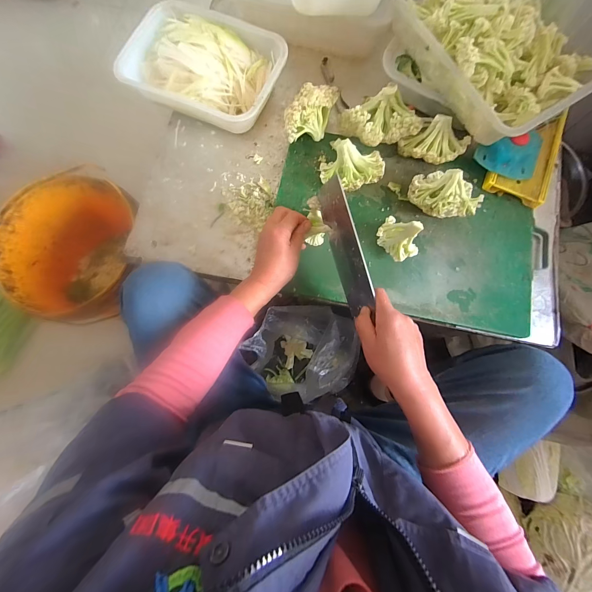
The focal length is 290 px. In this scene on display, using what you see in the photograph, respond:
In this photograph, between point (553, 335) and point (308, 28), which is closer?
point (553, 335)

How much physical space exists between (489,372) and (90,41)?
183.7cm

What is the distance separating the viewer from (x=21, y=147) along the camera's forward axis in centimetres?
101.7

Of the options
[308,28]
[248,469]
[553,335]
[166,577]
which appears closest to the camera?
[166,577]

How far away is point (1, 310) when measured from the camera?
86.1cm

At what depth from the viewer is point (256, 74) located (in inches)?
21.75

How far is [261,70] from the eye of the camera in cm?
55.5

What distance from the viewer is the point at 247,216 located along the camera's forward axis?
0.537m

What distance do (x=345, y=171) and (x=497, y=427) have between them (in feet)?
1.485

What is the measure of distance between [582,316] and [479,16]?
550 mm

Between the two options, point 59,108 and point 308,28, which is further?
point 59,108

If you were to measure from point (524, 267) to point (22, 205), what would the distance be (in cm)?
99.4

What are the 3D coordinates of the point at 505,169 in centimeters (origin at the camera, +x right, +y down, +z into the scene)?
(36.6, -22.3, 51.6)

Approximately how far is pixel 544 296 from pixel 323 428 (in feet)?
1.559

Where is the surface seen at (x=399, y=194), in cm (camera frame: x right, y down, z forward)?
(18.4, -18.3, 52.6)

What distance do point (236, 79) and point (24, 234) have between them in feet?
1.899

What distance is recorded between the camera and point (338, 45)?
0.582m

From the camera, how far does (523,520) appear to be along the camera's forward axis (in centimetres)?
67.8

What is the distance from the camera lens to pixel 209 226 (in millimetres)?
541

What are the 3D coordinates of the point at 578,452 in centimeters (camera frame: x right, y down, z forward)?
(63.4, 34.9, 68.3)

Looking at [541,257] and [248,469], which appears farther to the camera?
[541,257]

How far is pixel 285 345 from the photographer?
855 mm

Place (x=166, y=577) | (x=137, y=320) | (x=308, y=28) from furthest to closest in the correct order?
(x=308, y=28) → (x=137, y=320) → (x=166, y=577)
